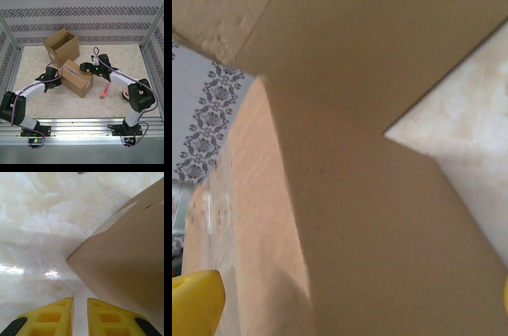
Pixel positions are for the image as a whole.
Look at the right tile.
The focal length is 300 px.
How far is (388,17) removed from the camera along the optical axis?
22.2cm

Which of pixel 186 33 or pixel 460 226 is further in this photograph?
pixel 186 33

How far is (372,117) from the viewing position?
301 mm

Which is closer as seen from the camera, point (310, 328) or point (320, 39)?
point (310, 328)

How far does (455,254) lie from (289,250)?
10.6 cm

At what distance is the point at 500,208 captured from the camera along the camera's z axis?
207mm

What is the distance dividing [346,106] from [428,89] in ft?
0.267

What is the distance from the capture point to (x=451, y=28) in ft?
0.776

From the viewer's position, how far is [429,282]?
13.1cm

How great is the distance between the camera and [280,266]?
10.8 centimetres

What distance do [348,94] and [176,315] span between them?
0.754 feet

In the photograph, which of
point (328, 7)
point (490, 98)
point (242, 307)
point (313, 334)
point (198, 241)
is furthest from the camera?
point (490, 98)

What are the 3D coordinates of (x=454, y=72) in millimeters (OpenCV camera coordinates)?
(108, -90, 272)

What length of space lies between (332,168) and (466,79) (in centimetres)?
18.5

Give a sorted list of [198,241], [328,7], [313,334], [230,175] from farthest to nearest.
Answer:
[328,7] → [198,241] → [230,175] → [313,334]

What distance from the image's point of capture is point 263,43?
8.80 inches

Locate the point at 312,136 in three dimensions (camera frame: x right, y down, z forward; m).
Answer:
(-0.014, -0.016, 0.150)

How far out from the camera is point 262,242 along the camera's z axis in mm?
122

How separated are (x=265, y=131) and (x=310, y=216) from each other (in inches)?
2.08

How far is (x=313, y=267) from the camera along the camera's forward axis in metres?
0.099

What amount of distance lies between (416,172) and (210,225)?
0.136m

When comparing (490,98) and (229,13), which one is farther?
(490,98)

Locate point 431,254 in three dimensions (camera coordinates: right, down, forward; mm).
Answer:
(48, 45, 148)
